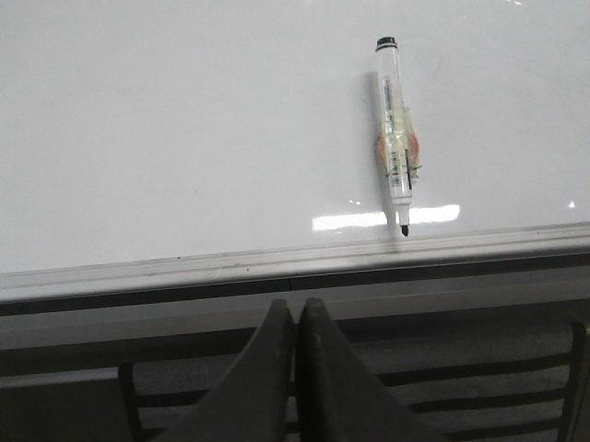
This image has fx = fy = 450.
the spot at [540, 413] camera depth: 42cm.
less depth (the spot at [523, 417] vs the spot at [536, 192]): The spot at [536, 192].
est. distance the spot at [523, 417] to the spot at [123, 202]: 40cm.
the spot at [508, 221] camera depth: 33cm.
